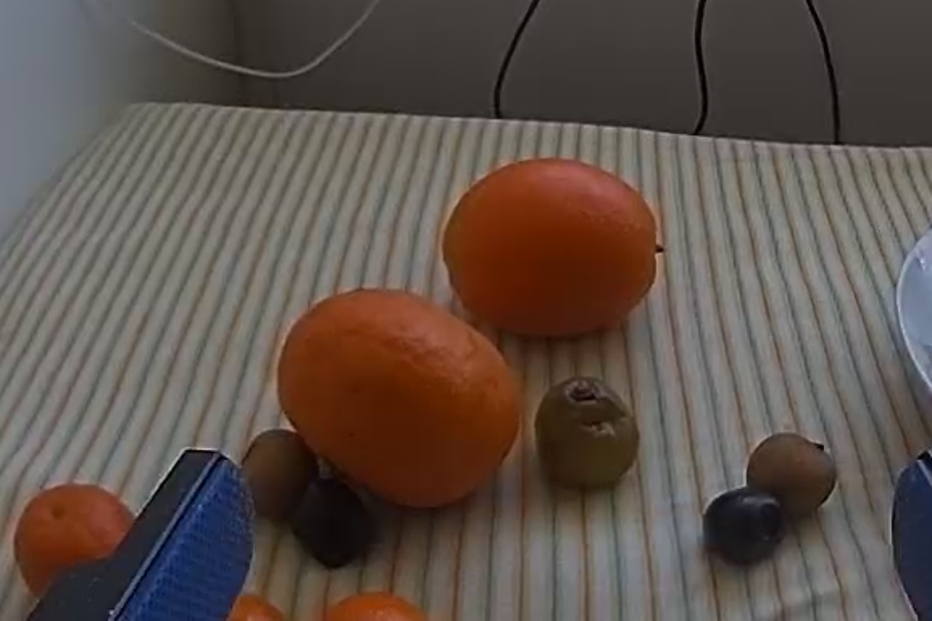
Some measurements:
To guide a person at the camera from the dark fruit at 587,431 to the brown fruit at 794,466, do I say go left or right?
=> Right
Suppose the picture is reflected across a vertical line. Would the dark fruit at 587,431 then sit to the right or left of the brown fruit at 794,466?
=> Right
